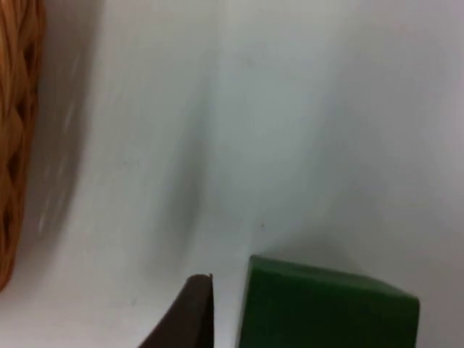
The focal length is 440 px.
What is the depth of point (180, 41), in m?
0.19
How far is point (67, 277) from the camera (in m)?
0.18
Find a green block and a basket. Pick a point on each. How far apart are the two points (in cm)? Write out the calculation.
Green block: pixel (299, 306), depth ≈ 12.7 cm
Basket: pixel (22, 43), depth ≈ 15.1 cm
Offset across the image ≈ 12.2 cm
Depth offset = 15.1 - 12.7 = 2.4 cm
Straight-line distance = √(offset across the image² + depth offset²) = √(12.2² + 2.4²) = 12.4 cm
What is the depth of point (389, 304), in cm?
12.5
